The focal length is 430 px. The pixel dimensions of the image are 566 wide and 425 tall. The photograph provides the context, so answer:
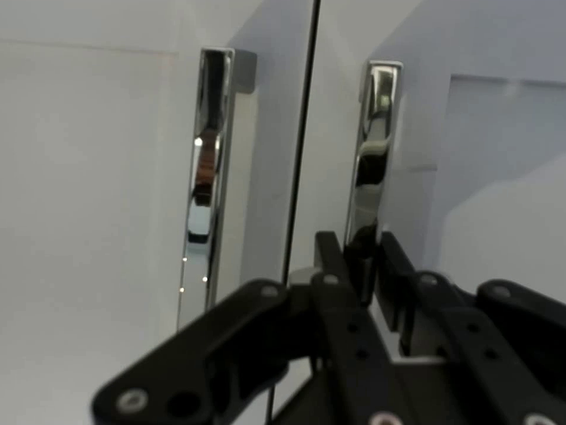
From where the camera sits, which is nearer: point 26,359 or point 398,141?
point 398,141

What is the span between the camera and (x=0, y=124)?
0.213 meters

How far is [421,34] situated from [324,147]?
5.9 cm

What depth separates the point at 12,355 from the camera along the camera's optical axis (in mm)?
225

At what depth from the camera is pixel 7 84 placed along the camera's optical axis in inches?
8.26

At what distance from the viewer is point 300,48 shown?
18.2cm

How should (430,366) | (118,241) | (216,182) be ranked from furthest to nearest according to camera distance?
(118,241) > (216,182) > (430,366)

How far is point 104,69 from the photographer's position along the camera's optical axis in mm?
202

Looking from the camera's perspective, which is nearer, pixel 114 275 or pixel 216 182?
pixel 216 182

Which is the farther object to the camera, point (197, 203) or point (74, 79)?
point (74, 79)

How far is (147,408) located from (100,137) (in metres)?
0.158

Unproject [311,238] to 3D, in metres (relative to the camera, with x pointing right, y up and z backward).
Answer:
(0.012, -0.011, -0.187)

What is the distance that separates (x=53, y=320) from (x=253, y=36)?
0.170 meters

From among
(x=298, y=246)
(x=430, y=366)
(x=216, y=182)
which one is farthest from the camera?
(x=298, y=246)

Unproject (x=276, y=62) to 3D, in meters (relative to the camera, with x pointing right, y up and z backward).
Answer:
(-0.003, 0.064, -0.184)

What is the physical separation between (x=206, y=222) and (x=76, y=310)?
0.103 metres

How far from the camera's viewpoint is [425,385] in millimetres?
89

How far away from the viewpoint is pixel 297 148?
7.32 inches

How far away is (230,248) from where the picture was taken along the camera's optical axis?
0.638ft

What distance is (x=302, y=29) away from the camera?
7.14 inches

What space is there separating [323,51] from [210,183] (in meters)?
0.074

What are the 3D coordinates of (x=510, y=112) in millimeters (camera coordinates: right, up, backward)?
(91, 40, -175)

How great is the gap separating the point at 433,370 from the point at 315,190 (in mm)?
103
